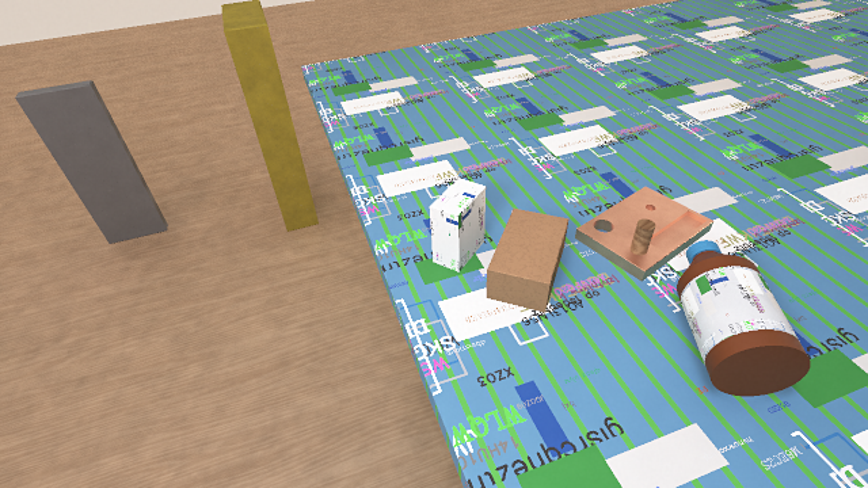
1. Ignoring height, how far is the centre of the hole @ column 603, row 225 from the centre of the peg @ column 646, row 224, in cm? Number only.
4.9
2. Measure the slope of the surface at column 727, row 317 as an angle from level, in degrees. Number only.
39
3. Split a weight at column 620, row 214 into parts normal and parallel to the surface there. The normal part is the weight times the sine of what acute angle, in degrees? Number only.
90
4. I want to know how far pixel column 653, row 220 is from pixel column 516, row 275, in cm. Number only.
20.3
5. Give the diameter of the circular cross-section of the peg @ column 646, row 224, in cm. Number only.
1.7
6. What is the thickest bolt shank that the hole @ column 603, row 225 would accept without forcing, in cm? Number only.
2.2
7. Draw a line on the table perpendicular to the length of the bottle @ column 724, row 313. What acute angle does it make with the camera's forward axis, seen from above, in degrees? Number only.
85
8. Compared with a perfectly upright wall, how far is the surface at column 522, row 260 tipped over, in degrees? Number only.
90
